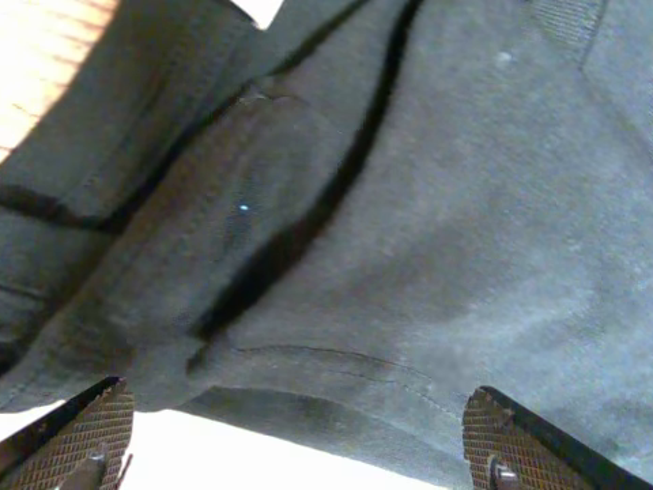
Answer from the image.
the spot at column 21, row 289 depth estimate - 11.3 cm
the spot at column 109, row 173 depth estimate - 10.9 cm
the spot at column 64, row 184 depth estimate - 10.9 cm
the spot at column 465, row 399 depth estimate - 15.1 cm
